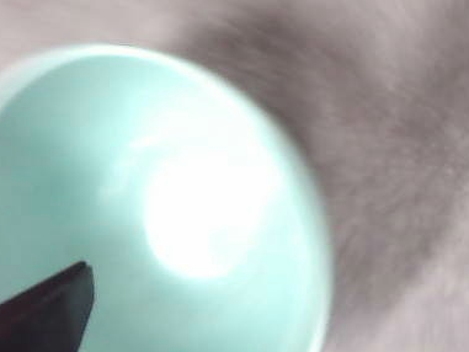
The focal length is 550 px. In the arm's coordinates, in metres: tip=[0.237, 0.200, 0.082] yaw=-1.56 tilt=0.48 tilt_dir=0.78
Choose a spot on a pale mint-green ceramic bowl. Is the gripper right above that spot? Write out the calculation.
Pale mint-green ceramic bowl: at (116, 158)
Where the gripper would land: (331, 254)
Gap right in the image ≈ -0.083 m
Gap up in the image ≈ 0.022 m
Image right, in the arm's axes = (cos(yaw), sin(yaw)) = (cos(-1.56), sin(-1.56)) = (0.011, -1.000)
Image up, in the arm's axes = (-sin(yaw), cos(yaw)) = (1.000, 0.011)
Move = gap right · image right + gap up · image up = -0.083 · (0.011, -1.000) + 0.022 · (1.000, 0.011) = (0.021, 0.083) m
Target = tip + move = (0.237, 0.200) + (0.021, 0.083) = (0.258, 0.283) m
Length of the move = √(0.021² + 0.083²) = 0.086 m
Lined up (within 0.02 m)? 0.086 ≥ 0.02, so no
